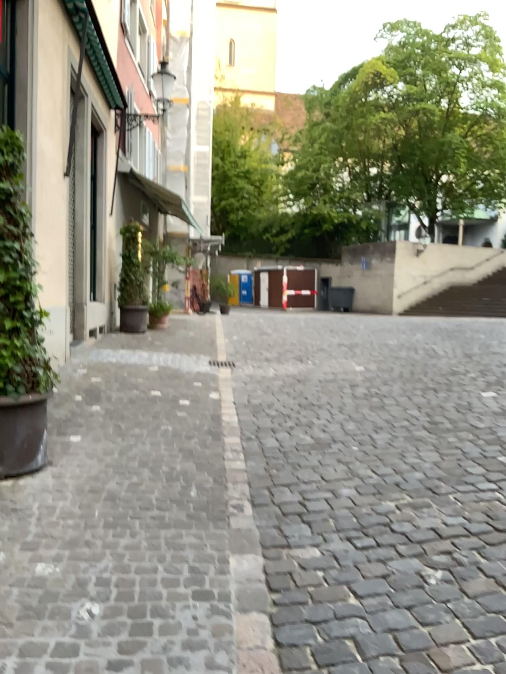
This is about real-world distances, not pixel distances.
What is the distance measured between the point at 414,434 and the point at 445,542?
1.89 m

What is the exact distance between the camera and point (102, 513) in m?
3.11

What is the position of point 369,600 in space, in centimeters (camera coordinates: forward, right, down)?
(241, 49, 113)

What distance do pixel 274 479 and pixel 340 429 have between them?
4.21 ft

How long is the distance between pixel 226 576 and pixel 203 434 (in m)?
2.08

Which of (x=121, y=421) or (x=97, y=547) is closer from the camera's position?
(x=97, y=547)

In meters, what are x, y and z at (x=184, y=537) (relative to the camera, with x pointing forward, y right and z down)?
(2.91, -0.36, 1.04)

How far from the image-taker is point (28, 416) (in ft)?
11.8

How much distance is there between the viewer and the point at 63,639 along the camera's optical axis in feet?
6.90

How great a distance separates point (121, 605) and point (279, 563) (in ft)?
2.55

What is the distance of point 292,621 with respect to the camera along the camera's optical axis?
2281mm

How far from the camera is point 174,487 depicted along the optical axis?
11.6 ft

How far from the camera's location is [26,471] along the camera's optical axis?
361 centimetres

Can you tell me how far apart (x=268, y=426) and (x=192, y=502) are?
1710 mm

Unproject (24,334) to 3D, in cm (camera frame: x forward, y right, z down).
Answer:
(364, -148, 0)

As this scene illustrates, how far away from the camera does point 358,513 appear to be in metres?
3.26

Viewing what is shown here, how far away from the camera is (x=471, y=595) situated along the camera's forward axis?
2418 mm

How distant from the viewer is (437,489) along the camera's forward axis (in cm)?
357

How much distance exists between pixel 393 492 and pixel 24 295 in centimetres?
266
